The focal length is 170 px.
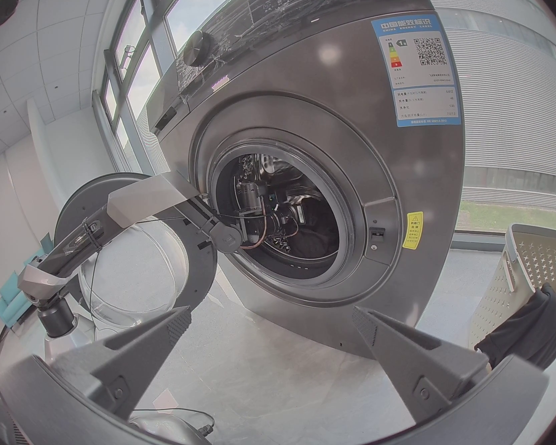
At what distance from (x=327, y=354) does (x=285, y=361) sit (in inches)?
5.52

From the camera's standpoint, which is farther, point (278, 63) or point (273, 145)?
point (273, 145)

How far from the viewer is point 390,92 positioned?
12.6 centimetres

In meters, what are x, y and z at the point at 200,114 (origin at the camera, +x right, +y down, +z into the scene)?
(-0.136, -0.193, 0.262)

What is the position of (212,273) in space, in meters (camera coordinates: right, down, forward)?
(-0.188, 0.149, 0.468)

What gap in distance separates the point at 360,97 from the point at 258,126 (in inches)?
5.65

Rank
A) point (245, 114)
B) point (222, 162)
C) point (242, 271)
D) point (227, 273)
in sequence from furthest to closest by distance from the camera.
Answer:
point (227, 273)
point (242, 271)
point (222, 162)
point (245, 114)

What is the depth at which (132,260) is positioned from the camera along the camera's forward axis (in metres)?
0.34

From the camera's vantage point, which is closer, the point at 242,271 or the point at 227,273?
the point at 242,271

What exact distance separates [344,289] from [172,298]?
0.43 m

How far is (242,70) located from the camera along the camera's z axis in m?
0.18

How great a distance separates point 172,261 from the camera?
37.1 centimetres

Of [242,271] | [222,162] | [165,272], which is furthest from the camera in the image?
[242,271]

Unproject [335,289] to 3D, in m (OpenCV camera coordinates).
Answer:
(0.117, 0.136, 0.332)

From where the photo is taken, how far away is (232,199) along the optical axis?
1.460ft

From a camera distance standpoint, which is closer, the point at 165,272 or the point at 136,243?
the point at 136,243

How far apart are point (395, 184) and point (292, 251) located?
0.34m

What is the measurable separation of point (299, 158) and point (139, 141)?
2793mm

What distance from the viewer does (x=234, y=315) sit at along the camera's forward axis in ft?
2.32

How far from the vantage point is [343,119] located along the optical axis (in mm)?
166

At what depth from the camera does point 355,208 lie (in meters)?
0.23

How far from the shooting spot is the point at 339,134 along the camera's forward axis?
180 millimetres

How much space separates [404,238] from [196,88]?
0.39m
